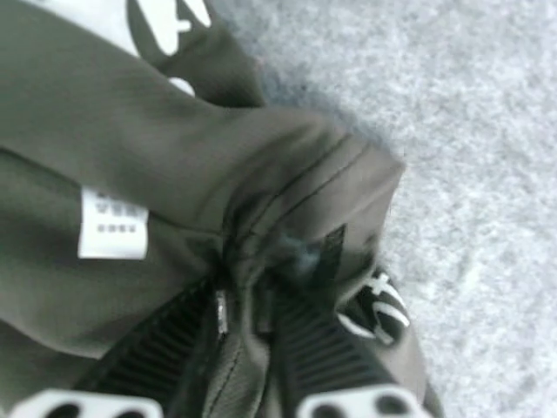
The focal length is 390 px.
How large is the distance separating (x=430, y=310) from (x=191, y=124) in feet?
0.316

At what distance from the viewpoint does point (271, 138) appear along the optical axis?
11.0 centimetres

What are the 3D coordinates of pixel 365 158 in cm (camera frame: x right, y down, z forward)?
(2.6, -1.3, 11.2)

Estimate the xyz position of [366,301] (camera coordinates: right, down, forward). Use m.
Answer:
(0.027, 0.028, 0.113)

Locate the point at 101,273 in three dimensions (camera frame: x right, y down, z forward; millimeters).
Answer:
(-49, 20, 114)

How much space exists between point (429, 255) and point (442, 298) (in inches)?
0.60

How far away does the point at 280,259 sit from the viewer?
11.7cm

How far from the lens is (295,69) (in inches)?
4.74

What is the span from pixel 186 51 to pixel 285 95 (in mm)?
32

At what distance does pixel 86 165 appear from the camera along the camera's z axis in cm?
10.2

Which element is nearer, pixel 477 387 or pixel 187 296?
pixel 187 296

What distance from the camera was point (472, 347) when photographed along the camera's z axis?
5.26 inches

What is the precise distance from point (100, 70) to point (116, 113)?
1.0 cm

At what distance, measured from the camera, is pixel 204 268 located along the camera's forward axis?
121 mm

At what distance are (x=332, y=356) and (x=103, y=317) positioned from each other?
68 millimetres

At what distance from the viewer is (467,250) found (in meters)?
0.129

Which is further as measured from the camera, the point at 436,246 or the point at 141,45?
the point at 436,246

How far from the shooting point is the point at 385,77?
0.121 metres

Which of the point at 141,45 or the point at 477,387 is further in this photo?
the point at 477,387

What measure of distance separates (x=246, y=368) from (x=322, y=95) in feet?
0.291

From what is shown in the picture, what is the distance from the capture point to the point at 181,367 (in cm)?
8.9
